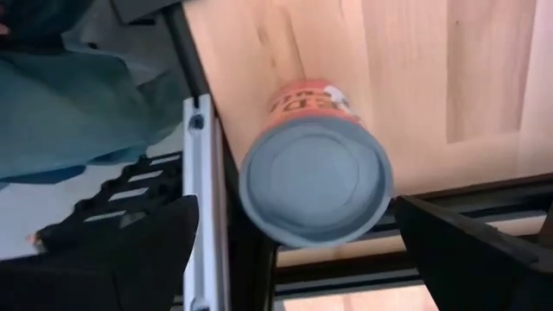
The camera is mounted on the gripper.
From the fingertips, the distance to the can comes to 10 millimeters.
